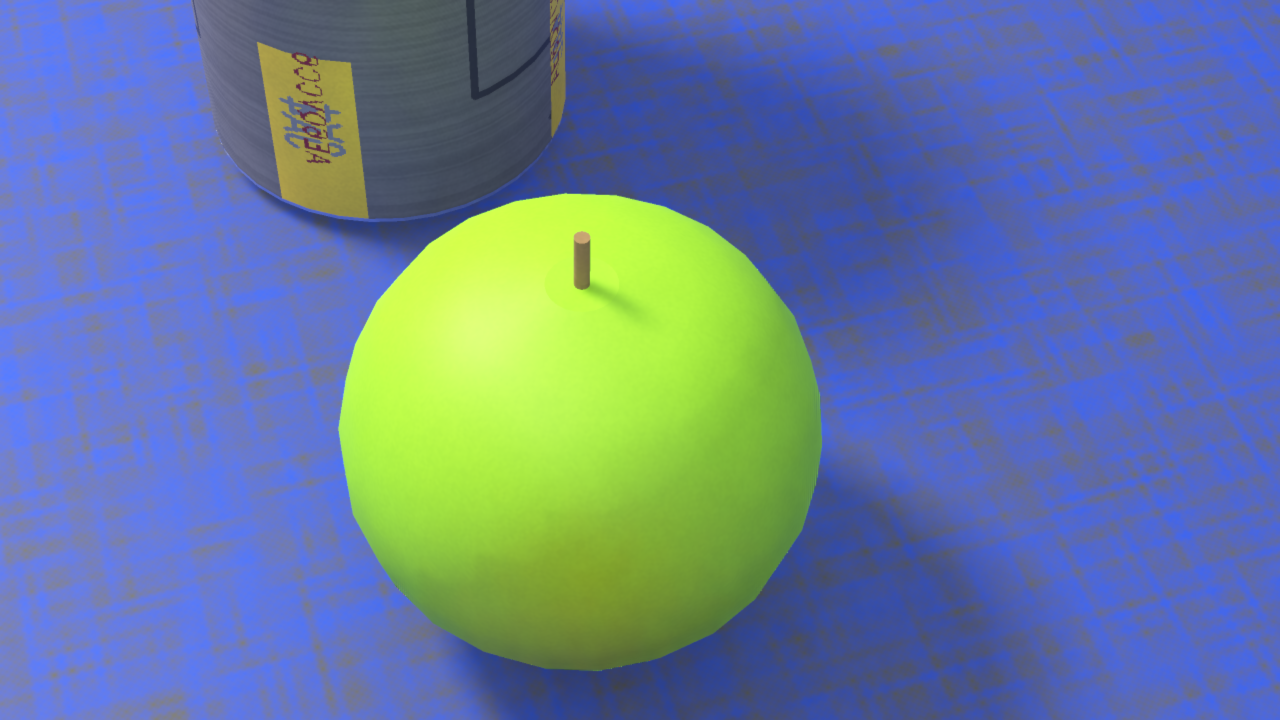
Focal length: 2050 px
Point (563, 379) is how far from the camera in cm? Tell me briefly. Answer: Roughly 29.9 centimetres from the viewpoint.
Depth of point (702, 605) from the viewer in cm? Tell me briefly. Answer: 31.4 centimetres from the camera.
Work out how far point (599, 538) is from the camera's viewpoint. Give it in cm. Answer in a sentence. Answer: That's 30.0 centimetres.
